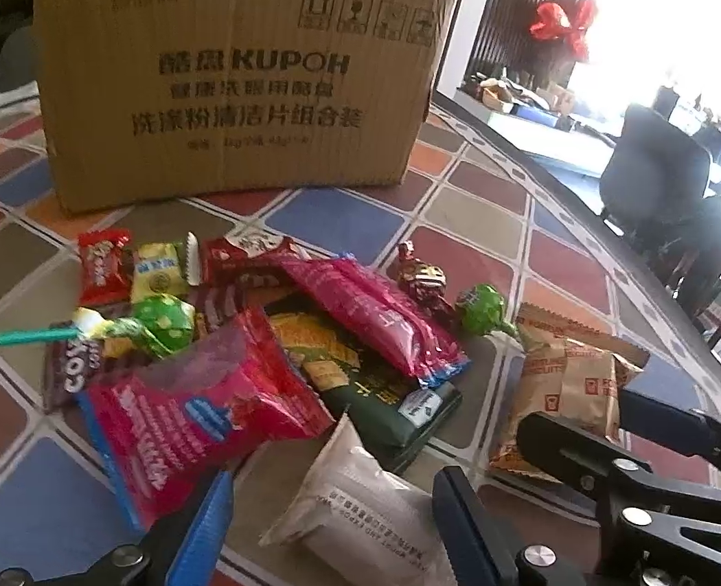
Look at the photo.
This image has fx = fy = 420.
The cardboard box at 235,99 and the white pillow packet at 365,539 sit about 22 cm from each other.
The estimated depth of the cardboard box at 235,99 from the camera is 21 cm.
From the camera, the point at 623,196 is more distant than the white pillow packet at 365,539 by 113 cm.
The point at 10,562 is at a depth of 8 cm.
In camera coordinates, the point at 402,262 has a depth of 21 cm.
